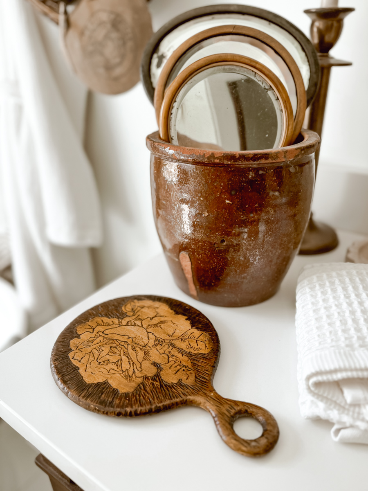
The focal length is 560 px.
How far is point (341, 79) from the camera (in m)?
0.81
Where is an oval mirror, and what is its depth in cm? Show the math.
Pixel: (223, 18)
Edges: (149, 40), (310, 41)
Size in the image = √((310 − 149)² + (41 − 40)²) = 161 px
Real size ≈ 18.1 cm
Depth = focal length × real size ÷ size in the image = 560 × 18.1 ÷ 161 = 63.0 cm
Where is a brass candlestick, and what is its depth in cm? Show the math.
Pixel: (316, 111)
Edges: (316, 252), (326, 9)
Size in the image = √((326 − 316)² + (252 − 9)²) = 243 px
Real size ≈ 30.5 cm
Depth = focal length × real size ÷ size in the image = 560 × 30.5 ÷ 243 = 70.3 cm
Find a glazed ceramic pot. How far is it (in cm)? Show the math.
Pixel: (232, 215)
Edges: (176, 282), (307, 130)
Size in the image = √((307 − 176)² + (282 − 130)²) = 201 px
Real size ≈ 20.9 cm
Depth = focal length × real size ÷ size in the image = 560 × 20.9 ÷ 201 = 58.2 cm
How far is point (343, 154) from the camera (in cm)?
84.7
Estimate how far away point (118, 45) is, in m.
0.89
